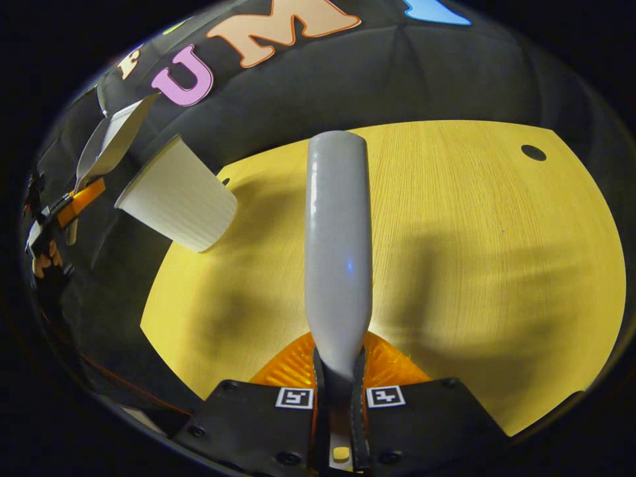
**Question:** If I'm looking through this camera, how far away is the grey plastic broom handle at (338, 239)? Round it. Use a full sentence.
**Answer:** The estimated depth of the grey plastic broom handle at (338, 239) from the camera is 0.10 m.

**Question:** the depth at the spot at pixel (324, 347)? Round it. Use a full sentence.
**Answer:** The distance from the camera to the spot at pixel (324, 347) comes out to 0.09 m.

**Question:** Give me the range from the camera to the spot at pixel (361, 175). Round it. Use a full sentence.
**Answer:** The z-distance from the camera to the spot at pixel (361, 175) is 0.10 m.

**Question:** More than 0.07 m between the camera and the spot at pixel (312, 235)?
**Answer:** yes

